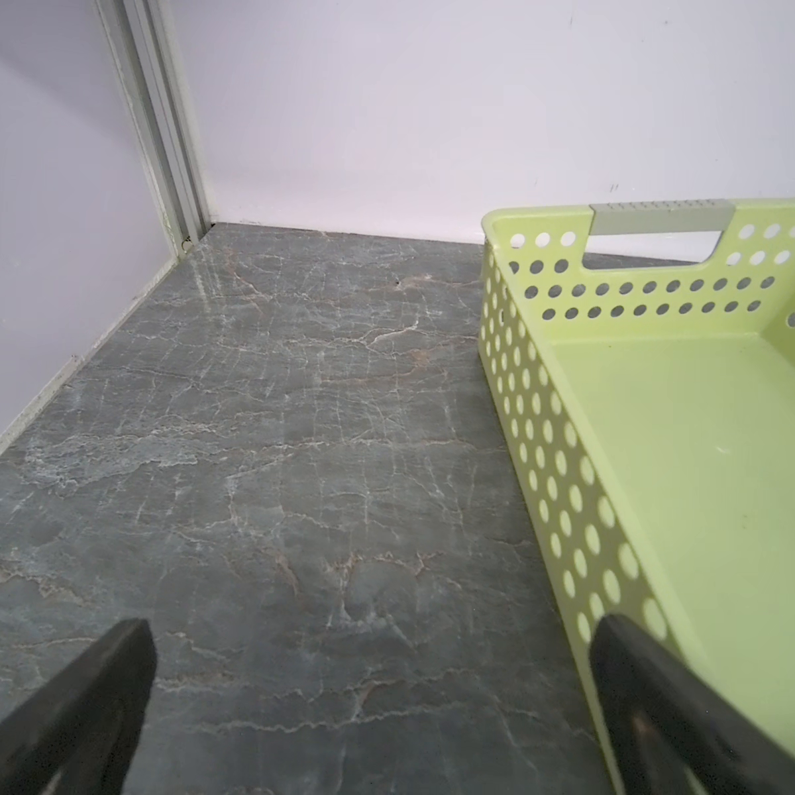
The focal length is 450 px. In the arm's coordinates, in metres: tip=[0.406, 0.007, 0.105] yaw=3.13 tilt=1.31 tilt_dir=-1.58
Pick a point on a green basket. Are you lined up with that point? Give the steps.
Green basket: pixel (746, 404)
Where the gripper would land if lowered straight down: (364, 760)
Gap right in the picture: about 0.222 m
Gap up in the picture: about 0.148 m
Picture right, in the arm's axes = (cos(yaw), sin(yaw)) = (cos(3.13), sin(3.13)) = (-1.000, 0.012)
Picture up, in the arm's axes = (-sin(yaw), cos(yaw)) = (-0.012, -1.000)
Move = gap right * picture right + gap up * picture up = 0.222 * (-1.000, 0.012) + 0.148 * (-0.012, -1.000) = (-0.224, -0.145) m
Goal = tip + move = (0.406, 0.007) + (-0.224, -0.145) = (0.182, -0.138) m
Length of the move = sqrt((-0.224)^2 + (-0.145)^2) = 0.267 m
Lined up (within 0.02 m)? 0.267 >= 0.02, so no
